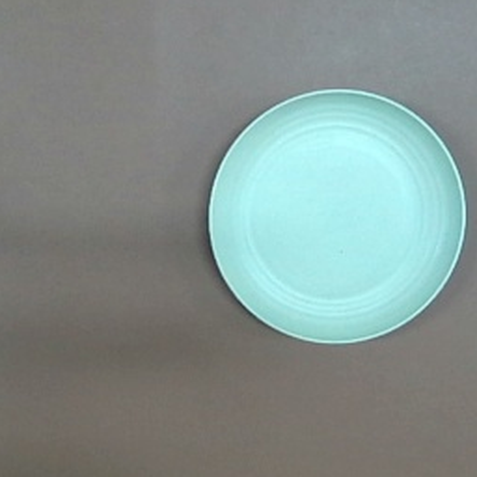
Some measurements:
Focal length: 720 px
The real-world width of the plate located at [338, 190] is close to 0.225 metres.
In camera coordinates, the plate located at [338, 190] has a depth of 0.647 metres.
